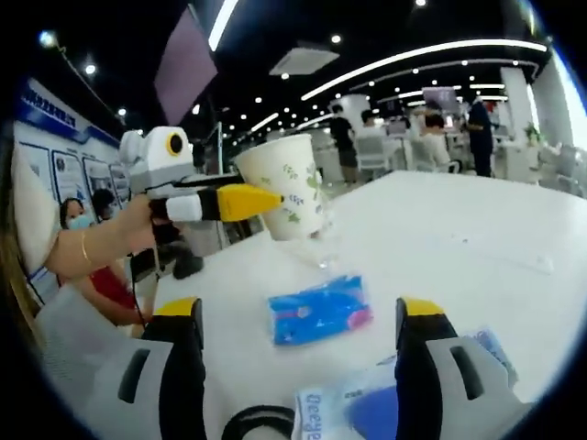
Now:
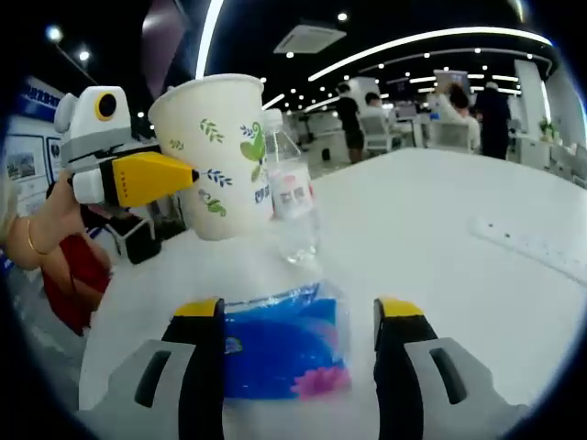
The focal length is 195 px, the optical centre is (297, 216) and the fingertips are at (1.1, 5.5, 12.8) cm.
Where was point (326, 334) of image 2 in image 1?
[357, 294]
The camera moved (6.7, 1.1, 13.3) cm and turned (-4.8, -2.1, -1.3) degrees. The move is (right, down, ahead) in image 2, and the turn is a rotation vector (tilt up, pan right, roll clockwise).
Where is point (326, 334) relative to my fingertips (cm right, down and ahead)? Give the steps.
Same point in image 1: (357, 294)
Lens distortion: noticeable, but triangulation still works here
Corrected for the turn = (357, 294) rotated by (4.8, 2.1, 1.3) degrees = (361, 278)
Parallax in y = 278 - 334 = -56 px
Pixels from centre = 278 - 216 = 62 px
Depth = (focal length * move down - pixels from centre * move ahead) / parallax = (195 * 1.1 - 62 * 13.3) / (-56) = (214.5 - 824.6) / (-56) = -610.1 / (-56) = 10.9 cm
Right of the camera ~ 1.9 cm
Down from the camera ~ 7.6 cm
Offset = (right, down, depth) - fingertips = (1.9, 7.6, 10.9) - (1.1, 5.5, 12.8) = (0.8, 2.1, -1.9) cm
Is that point where the fingertips would close? no
